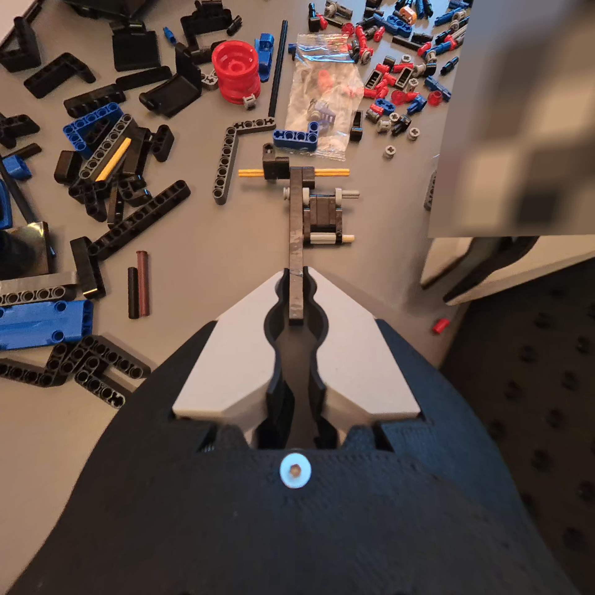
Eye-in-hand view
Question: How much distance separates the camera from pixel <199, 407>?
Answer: approx. 0.065 meters

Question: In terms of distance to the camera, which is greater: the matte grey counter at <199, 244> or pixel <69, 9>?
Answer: pixel <69, 9>

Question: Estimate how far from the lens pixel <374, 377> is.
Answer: approx. 0.072 meters

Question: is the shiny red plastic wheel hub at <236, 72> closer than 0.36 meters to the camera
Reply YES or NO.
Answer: YES

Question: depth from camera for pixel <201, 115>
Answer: approx. 0.181 meters

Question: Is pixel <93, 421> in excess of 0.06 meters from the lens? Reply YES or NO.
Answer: YES

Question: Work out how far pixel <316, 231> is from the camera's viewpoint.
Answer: approx. 0.160 meters

